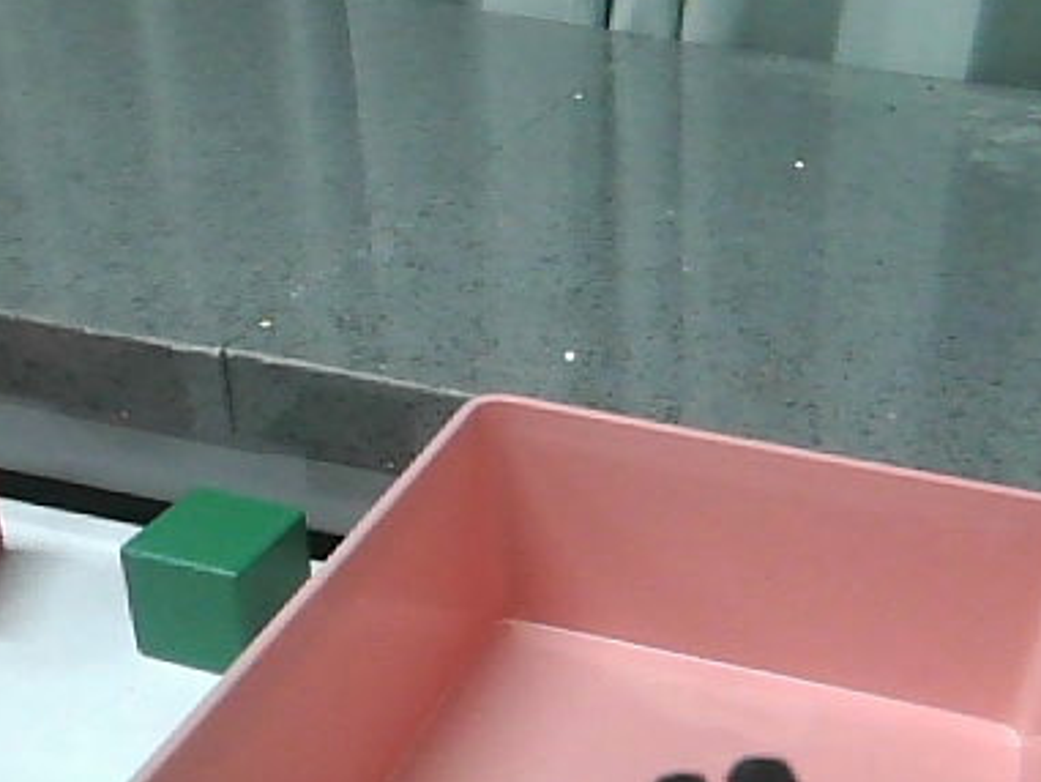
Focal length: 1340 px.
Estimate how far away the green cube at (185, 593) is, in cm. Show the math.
Actual span ≈ 7.2 cm
Edges: (140, 646), (267, 502)
Span in the image = √((267 - 140)² + (646 - 502)²) = 192 px
Distance = focal length × actual span / span in the image = 1340 × 7.2 / 192 = 50.2 cm
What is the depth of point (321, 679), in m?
0.406
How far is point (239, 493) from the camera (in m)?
0.578
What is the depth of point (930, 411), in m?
0.552
